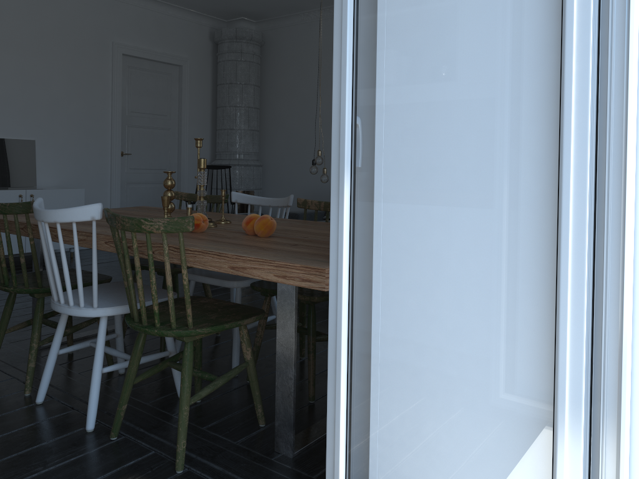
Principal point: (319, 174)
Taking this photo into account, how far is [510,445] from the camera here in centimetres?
1477

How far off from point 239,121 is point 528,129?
38.4ft

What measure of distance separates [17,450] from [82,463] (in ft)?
0.87

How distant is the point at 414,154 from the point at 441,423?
761cm

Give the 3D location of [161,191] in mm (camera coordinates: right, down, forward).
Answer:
(-2103, 228, 7305)

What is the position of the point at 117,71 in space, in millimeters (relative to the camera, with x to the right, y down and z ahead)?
(-2451, -1246, 6671)

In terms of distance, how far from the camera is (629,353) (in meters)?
0.96

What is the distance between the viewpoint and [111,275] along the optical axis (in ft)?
16.1

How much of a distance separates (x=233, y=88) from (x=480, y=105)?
36.2ft

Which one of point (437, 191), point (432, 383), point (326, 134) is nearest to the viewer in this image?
point (326, 134)

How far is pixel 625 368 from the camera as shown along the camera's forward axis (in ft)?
3.06

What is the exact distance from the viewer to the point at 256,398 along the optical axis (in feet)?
6.78

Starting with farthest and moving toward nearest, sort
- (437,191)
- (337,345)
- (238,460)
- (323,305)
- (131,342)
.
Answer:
1. (437,191)
2. (323,305)
3. (131,342)
4. (238,460)
5. (337,345)

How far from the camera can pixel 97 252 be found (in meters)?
6.18

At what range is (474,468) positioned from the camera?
47.7 ft

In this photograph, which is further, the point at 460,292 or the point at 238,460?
the point at 460,292

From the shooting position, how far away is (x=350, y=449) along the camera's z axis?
46.6 ft

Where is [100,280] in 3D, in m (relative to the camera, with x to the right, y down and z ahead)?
(-1.02, 0.50, 2.56)

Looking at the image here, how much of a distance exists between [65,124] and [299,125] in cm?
296

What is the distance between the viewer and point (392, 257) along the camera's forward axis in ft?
53.4

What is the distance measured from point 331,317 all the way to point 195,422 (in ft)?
3.72

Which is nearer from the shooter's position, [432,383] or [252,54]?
[252,54]

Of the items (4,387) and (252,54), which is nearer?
(4,387)
